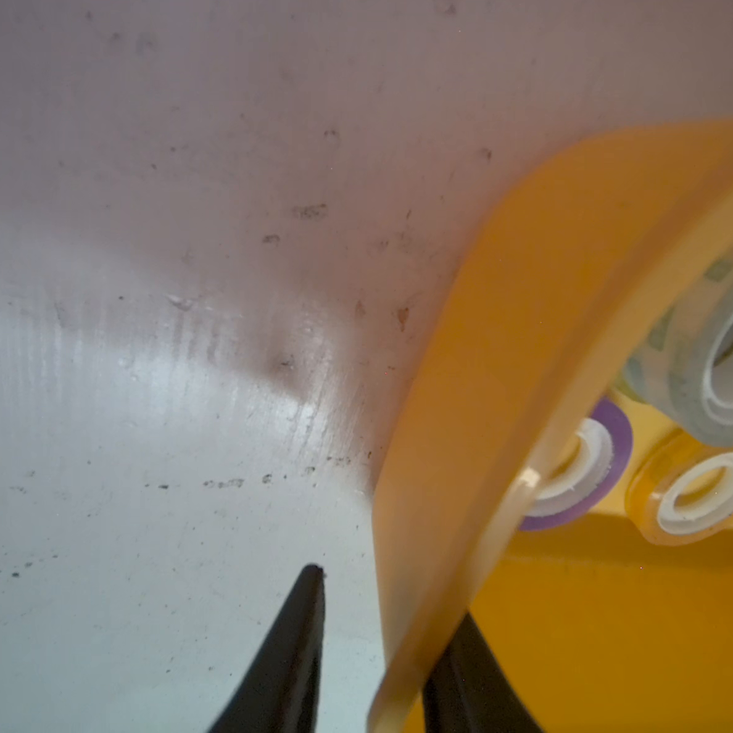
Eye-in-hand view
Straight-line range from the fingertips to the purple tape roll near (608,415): 0.09 m.
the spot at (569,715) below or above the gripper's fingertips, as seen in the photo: Below.
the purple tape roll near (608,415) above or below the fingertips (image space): Above.
